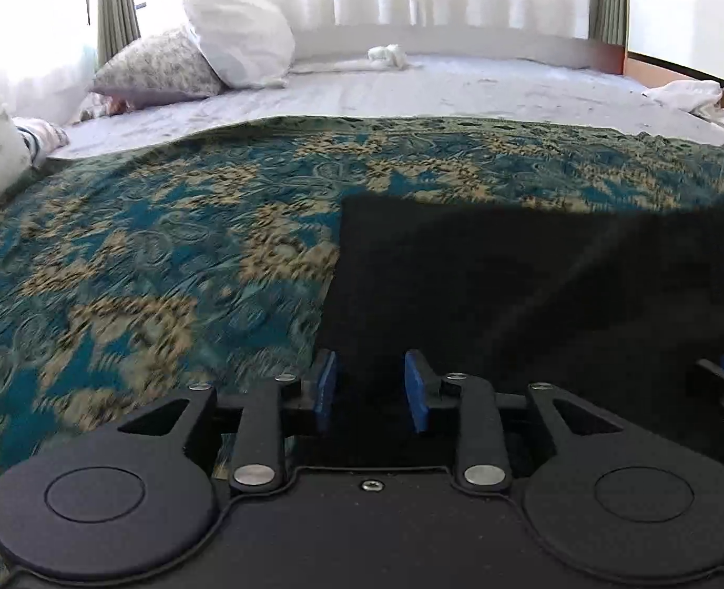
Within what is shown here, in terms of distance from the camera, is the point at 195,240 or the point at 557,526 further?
the point at 195,240

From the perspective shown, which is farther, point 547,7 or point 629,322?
point 547,7

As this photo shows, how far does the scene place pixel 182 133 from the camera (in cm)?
59.0

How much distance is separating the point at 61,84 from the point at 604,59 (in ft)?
7.671

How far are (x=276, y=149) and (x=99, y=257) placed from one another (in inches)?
10.18

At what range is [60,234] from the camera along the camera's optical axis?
0.326m

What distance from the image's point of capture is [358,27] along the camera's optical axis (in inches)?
51.92

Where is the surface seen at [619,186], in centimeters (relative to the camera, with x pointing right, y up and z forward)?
(28.0, 11.3, 34.9)

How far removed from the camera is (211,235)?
0.958ft

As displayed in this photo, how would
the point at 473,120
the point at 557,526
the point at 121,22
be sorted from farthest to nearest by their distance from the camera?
the point at 121,22, the point at 473,120, the point at 557,526

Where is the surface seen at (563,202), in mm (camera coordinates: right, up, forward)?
(181, 80, 313)

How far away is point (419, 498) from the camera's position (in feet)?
0.189

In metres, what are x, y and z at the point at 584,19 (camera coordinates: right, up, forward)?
(0.986, 1.195, 1.207)

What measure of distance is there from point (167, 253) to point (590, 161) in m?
0.468

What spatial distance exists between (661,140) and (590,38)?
4.127 ft

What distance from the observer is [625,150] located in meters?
0.445

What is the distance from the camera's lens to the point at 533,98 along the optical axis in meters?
0.708

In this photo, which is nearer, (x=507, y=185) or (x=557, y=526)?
(x=557, y=526)

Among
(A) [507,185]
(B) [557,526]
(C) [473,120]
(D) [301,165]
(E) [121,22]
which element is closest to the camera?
(B) [557,526]

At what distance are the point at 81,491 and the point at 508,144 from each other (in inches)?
19.94

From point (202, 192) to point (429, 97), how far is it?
0.515 meters

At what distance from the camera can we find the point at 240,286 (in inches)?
9.48

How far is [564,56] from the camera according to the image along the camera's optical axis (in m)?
1.334
